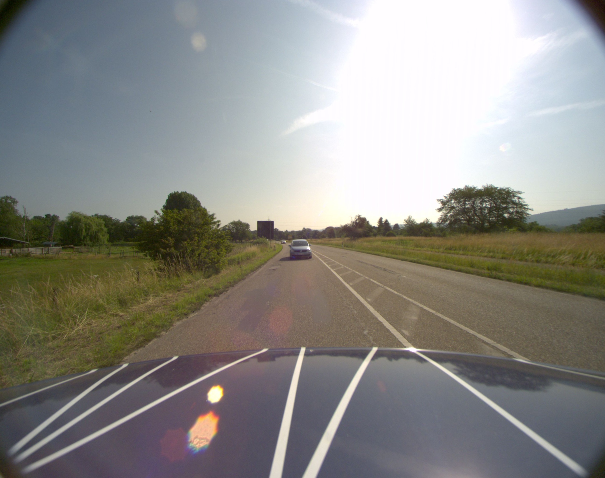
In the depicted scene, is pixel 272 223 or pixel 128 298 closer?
pixel 128 298

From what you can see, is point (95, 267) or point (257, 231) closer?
point (95, 267)

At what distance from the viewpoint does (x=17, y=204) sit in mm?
53626

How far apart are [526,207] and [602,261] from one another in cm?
6201

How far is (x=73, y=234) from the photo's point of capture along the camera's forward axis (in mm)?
72231

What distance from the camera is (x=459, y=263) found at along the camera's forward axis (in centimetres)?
1222

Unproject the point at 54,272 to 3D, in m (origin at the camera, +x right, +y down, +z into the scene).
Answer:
(-24.55, 3.06, 20.93)

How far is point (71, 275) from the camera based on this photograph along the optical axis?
19.9m

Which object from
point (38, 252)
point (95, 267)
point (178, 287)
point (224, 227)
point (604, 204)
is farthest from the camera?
point (604, 204)

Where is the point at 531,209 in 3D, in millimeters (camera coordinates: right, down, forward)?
(58216, -8238, 54246)

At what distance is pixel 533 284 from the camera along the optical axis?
6.51m

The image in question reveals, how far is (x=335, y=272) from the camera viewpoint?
10.3m

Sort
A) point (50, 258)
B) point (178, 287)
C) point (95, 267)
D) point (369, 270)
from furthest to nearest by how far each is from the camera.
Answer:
point (50, 258) → point (95, 267) → point (369, 270) → point (178, 287)

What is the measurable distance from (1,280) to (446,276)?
105 feet

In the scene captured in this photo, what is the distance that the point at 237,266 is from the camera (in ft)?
47.5

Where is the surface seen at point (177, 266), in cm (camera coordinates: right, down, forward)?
(-577, 116, 968)

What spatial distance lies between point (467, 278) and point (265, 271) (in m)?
9.08

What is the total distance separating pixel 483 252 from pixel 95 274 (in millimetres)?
34241

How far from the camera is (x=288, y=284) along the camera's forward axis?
7.92 meters

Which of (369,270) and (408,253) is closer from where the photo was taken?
(369,270)

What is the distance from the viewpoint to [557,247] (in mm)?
12642

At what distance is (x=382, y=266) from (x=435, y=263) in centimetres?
327

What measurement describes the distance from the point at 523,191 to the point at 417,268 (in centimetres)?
6464
